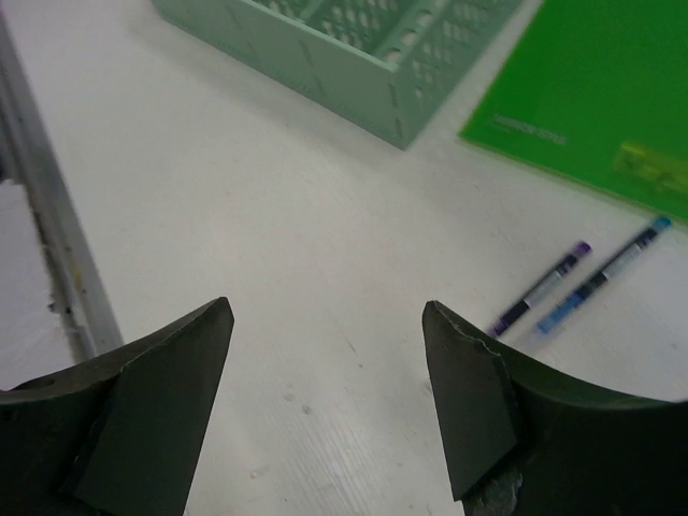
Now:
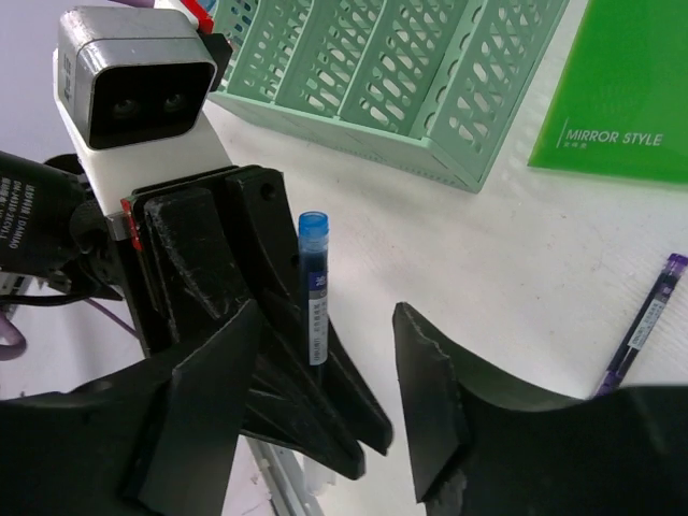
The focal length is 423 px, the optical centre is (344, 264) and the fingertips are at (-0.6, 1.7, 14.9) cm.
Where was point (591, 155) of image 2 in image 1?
[511, 140]
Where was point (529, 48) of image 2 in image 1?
[480, 37]
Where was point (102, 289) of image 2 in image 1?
out of view
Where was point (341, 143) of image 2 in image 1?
[282, 63]
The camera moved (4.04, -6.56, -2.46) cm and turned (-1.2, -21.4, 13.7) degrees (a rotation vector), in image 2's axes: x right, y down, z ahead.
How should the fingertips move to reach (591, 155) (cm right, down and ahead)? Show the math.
In image 1: (511, 140)
Lens distortion: small
With the camera's turn undone = (511, 140) rotated by (1.2, 21.4, -13.7) degrees = (688, 30)
Shift in y = 30 − 155 = -125 px
Pixels from centre = 30 − 264 = -234 px
Depth = (focal length × move down − pixels from centre × move ahead) ÷ shift = (423 × (-6.56) − (-234) × (-2.46)) ÷ (-125) = (-2774.88 − 575.64) ÷ (-125) = -3350.52 ÷ (-125) = 26.8 cm
Right of the camera ≈ 15.9 cm
Down from the camera ≈ -7.0 cm
Offset = (right, down, depth) − fingertips = (15.9, -7.0, 26.8) − (-0.6, 1.7, 14.9) = (16.5, -8.7, 11.9) cm
Is that point where the fingertips would close? no
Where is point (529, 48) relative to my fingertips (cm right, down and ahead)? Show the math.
In image 1: (480, 37)
Lens distortion: small
With the camera's turn undone = (480, 37) rotated by (1.2, 21.4, -13.7) degrees = (612, -73)
Shift in y = -73 − 48 = -121 px
Pixels from centre = -73 − 264 = -337 px
Depth = (focal length × move down − pixels from centre × move ahead) ÷ shift = (423 × (-6.56) − (-337) × (-2.46)) ÷ (-121) = (-2774.88 − 829.02) ÷ (-121) = -3603.9 ÷ (-121) = 29.8 cm
Right of the camera ≈ 13.2 cm
Down from the camera ≈ -15.4 cm
Offset = (right, down, depth) − fingertips = (13.2, -15.4, 29.8) − (-0.6, 1.7, 14.9) = (13.8, -17.1, 14.9) cm
Is that point where the fingertips would close? no
